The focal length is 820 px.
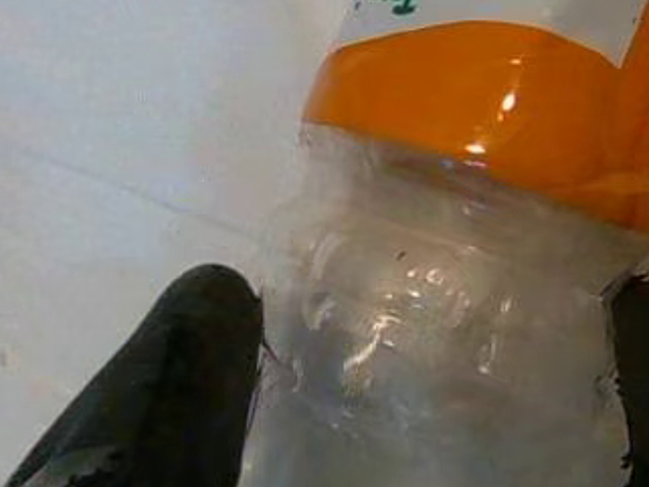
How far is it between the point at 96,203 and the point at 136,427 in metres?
0.071

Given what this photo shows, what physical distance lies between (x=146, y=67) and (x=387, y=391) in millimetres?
70

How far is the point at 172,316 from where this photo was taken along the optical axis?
0.088m

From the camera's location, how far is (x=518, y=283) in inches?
3.62

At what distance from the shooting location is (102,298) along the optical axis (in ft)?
0.424

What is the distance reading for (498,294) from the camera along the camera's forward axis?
9.2 cm

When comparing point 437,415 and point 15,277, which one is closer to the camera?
point 437,415

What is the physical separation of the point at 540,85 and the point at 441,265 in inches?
0.92

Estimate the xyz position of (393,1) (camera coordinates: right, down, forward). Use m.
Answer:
(0.008, -0.028, 0.095)

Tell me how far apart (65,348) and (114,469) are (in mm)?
67

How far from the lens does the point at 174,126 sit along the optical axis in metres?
0.132

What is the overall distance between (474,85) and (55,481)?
54mm

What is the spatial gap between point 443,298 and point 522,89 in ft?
0.083

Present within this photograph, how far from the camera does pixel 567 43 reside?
0.083m

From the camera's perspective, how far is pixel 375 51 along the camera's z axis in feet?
0.307

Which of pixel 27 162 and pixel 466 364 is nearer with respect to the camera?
pixel 466 364

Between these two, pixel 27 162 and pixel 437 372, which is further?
pixel 27 162

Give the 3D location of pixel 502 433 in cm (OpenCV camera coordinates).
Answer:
(2.1, 2.3, 9.6)

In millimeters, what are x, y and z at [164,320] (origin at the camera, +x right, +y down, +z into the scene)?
(-17, 8, 88)

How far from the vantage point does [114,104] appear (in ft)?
0.444

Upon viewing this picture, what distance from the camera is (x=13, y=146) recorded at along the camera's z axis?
0.140 m
